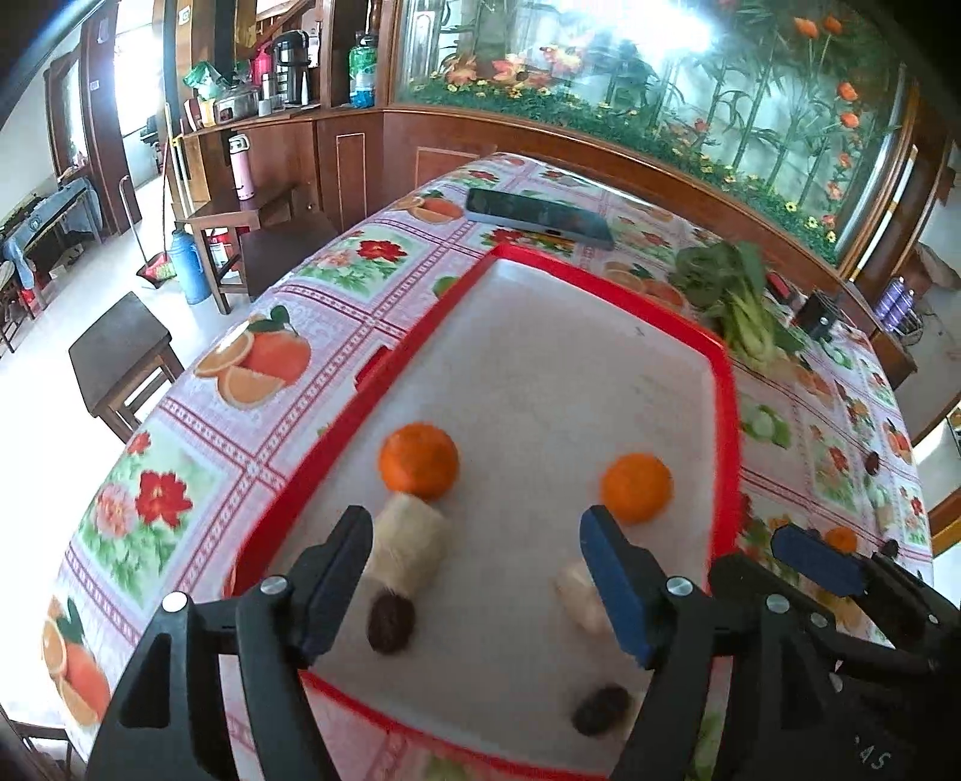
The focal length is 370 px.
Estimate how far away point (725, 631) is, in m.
0.058
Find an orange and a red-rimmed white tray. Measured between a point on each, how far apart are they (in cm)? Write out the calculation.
Orange: at (418, 462), depth ≈ 15.2 cm
Red-rimmed white tray: at (548, 370), depth ≈ 23.2 cm
Offset in the image plane ≈ 8.5 cm
Depth offset = 23.2 - 15.2 = 8.0 cm
Total distance = √(offset in the image plane² + depth offset²) = √(8.5² + 8.0²) = 11.7 cm
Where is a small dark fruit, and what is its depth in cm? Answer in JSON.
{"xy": [391, 619], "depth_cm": 12.5}
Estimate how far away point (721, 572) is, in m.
0.100
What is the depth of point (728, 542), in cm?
15.0
